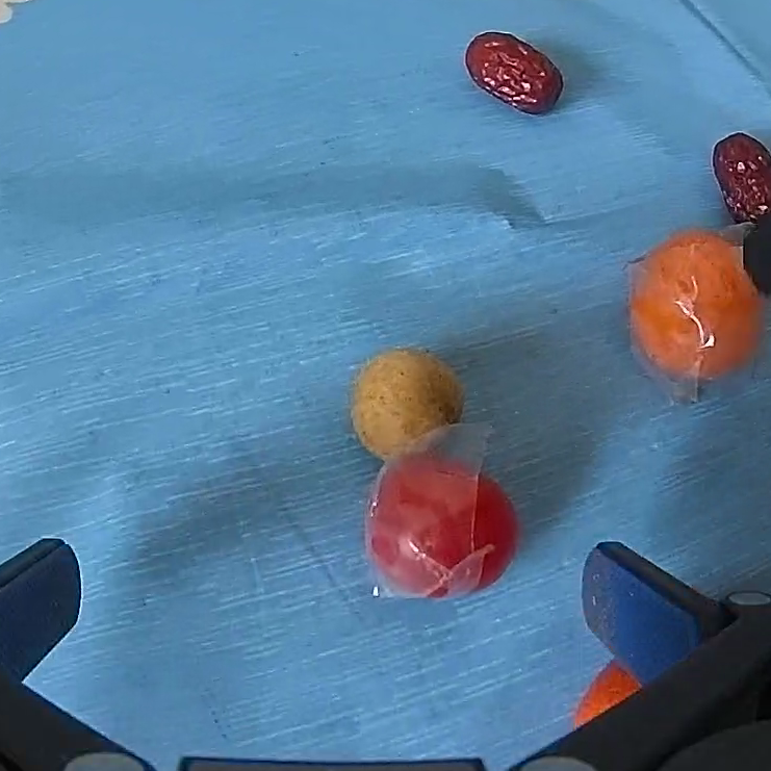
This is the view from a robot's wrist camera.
Input: If a line-scan sensor read this frame column by column starting from the left edge, which would it capture first, the wrapped red fruit near column 440, row 528 or the wrapped orange fruit near column 695, row 319?
Output: The wrapped red fruit
Input: If the screen darkens row by row starting at the bottom, which of the wrapped red fruit near column 440, row 528 or the wrapped orange fruit near column 695, row 319 goes dark first?
Output: The wrapped red fruit
Input: Trading the positions of the wrapped orange fruit near column 695, row 319 and the wrapped red fruit near column 440, row 528, which of them, the wrapped orange fruit near column 695, row 319 or the wrapped red fruit near column 440, row 528, moves to the right?
Output: The wrapped red fruit
